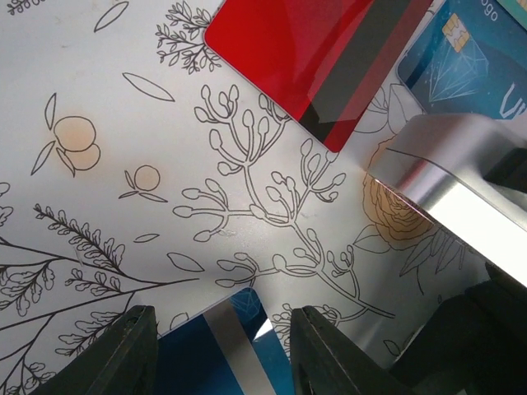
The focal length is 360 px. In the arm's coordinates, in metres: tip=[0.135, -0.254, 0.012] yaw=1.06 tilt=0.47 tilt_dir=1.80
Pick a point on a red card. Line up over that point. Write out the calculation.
Red card: at (314, 48)
Spot straight below the gripper: (213, 310)
Error right in the image: about 0.032 m
Error up in the image: about 0.075 m
Image right, in the arm's axes = (cos(yaw), sin(yaw)) = (cos(1.06), sin(1.06)) = (0.489, 0.872)
Image up, in the arm's axes = (-sin(yaw), cos(yaw)) = (-0.872, 0.489)
Move = error right * image right + error up * image up = 0.032 * (0.489, 0.872) + 0.075 * (-0.872, 0.489) = (-0.050, 0.065) m
New position = tip + move = (0.135, -0.254) + (-0.050, 0.065) = (0.085, -0.189) m
Distance to move = sqrt((-0.050)^2 + 0.065^2) = 0.082 m
Lined up before moving (within 0.02 m)? 0.082 >= 0.02, so no
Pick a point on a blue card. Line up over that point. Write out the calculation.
Blue card: at (474, 69)
Spot straight below the gripper: (213, 310)
Error right in the image: about 0.099 m
Error up in the image: about 0.073 m
Image right, in the arm's axes = (cos(yaw), sin(yaw)) = (cos(1.06), sin(1.06)) = (0.489, 0.872)
Image up, in the arm's axes = (-sin(yaw), cos(yaw)) = (-0.872, 0.489)
Move = error right * image right + error up * image up = 0.099 * (0.489, 0.872) + 0.073 * (-0.872, 0.489) = (-0.015, 0.122) m
New position = tip + move = (0.135, -0.254) + (-0.015, 0.122) = (0.120, -0.132) m
Distance to move = sqrt((-0.015)^2 + 0.122^2) = 0.123 m
Lined up before moving (within 0.02 m)? 0.123 >= 0.02, so no
